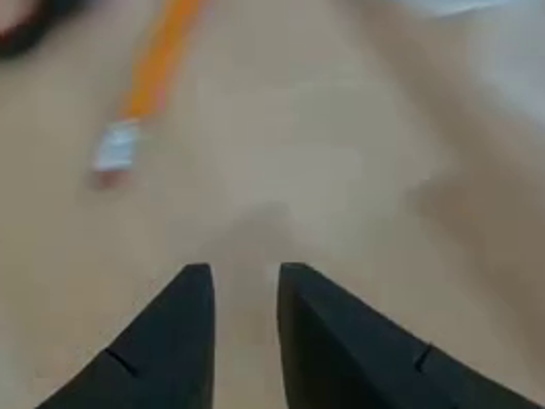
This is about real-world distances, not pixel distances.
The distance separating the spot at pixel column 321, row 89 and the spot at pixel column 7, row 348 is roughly 117 millimeters.
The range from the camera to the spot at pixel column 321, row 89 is 182 millimeters.
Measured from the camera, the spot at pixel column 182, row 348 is 74 millimeters away.
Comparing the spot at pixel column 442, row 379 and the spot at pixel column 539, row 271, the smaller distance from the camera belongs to the spot at pixel column 442, row 379.
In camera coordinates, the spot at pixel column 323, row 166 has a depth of 180 millimeters.
